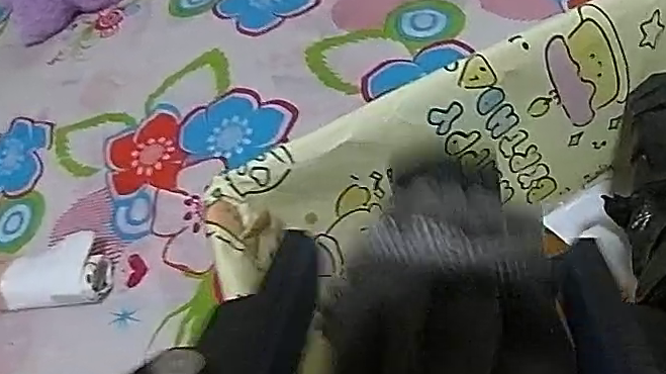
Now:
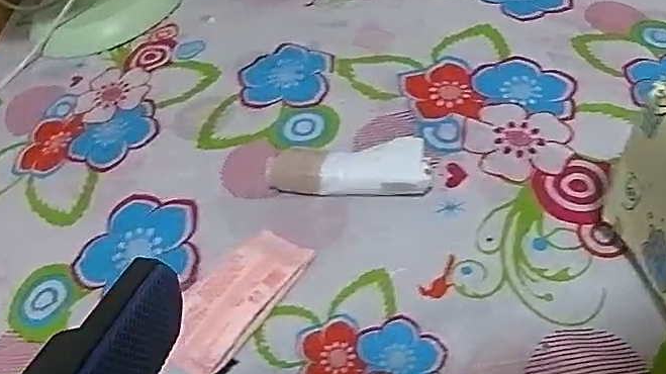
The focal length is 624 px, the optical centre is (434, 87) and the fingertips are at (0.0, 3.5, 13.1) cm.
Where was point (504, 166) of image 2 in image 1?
[189, 251]
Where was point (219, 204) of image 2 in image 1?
out of view
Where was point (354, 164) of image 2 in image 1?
[30, 272]
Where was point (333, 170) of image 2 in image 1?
[12, 282]
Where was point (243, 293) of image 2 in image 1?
out of view
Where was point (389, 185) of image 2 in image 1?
[58, 297]
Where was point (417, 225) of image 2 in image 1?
[93, 342]
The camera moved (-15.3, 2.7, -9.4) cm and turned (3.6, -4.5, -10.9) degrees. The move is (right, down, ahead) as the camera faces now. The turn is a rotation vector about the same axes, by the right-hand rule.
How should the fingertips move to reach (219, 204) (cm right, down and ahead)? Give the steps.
Same point in image 1: out of view, so can't triangulate
Estimated depth ~ 35.8 cm
Right of the camera ~ -13.0 cm
Down from the camera ~ 7.1 cm
From the fingertips = (right, down, depth) - fingertips = (-13.0, 7.1, 35.8) - (0.0, 3.5, 13.1) = (-13.0, 3.6, 22.7) cm
Is that point where the fingertips would close? no
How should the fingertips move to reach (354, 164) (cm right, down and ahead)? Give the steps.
Same point in image 1: (30, 272)
Lens distortion: too large to triangulate
Estimated depth ~ 35.8 cm
Right of the camera = (x - centre x) * depth / focal length = (354 - 434) * 35.8 / 624 = -4.6 cm
Down from the camera = (y - centre y) * depth / focal length = (164 - 87) * 35.8 / 624 = 4.4 cm
From the fingertips = (right, down, depth) - fingertips = (-4.6, 4.4, 35.8) - (0.0, 3.5, 13.1) = (-4.6, 0.9, 22.7) cm
Is that point where the fingertips would close? no
